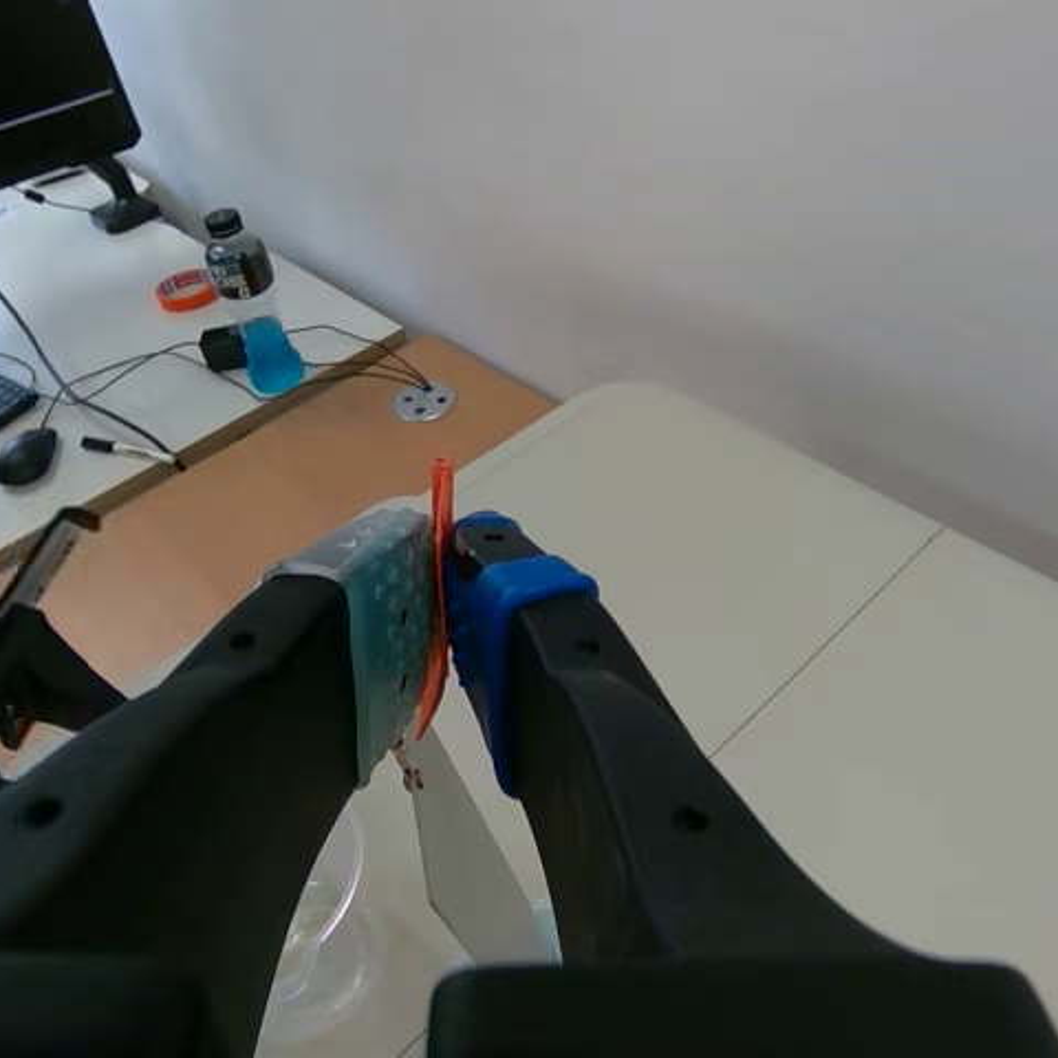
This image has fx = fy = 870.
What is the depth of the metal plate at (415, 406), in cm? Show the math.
True size ≈ 7.7 cm
Edges: (393, 409), (456, 396)
Apparent size = sqrt((456 - 393)^2 + (409 - 396)^2) = 64 px
Distance from the camera = focal length * true size / apparent size = 870 * 7.7 / 64 = 104.7 cm
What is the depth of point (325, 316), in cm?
120.6
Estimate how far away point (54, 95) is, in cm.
120.3
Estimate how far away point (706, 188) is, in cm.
69.6
